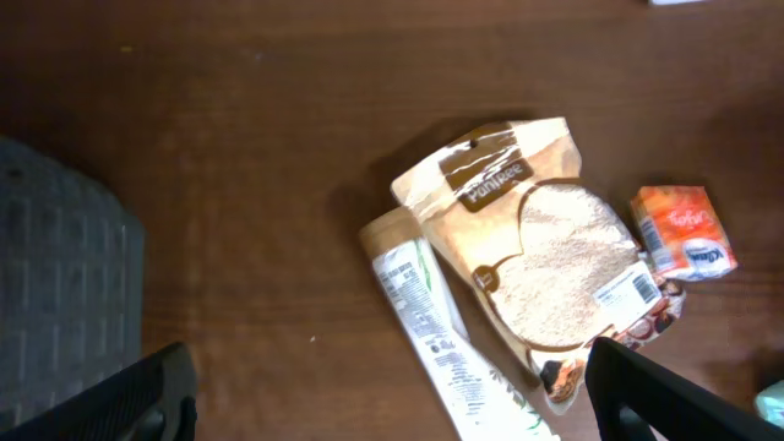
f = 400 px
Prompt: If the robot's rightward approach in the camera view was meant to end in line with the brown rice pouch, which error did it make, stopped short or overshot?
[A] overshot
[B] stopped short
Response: [B]

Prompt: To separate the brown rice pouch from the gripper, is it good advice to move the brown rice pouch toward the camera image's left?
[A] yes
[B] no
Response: [B]

